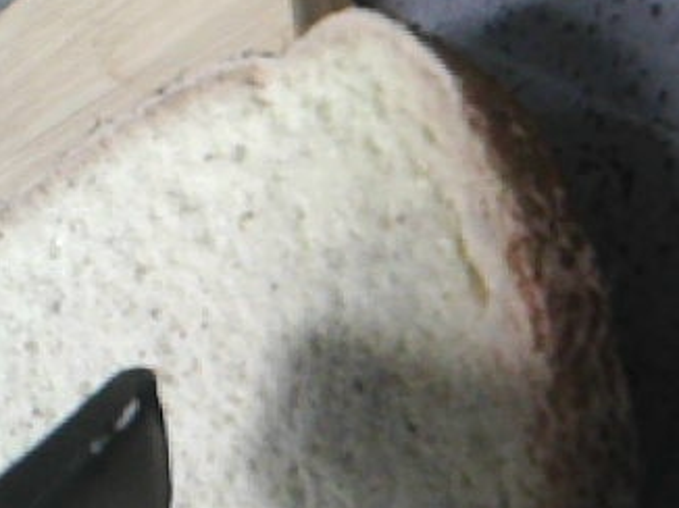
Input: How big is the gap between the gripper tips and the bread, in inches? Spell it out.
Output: one inch
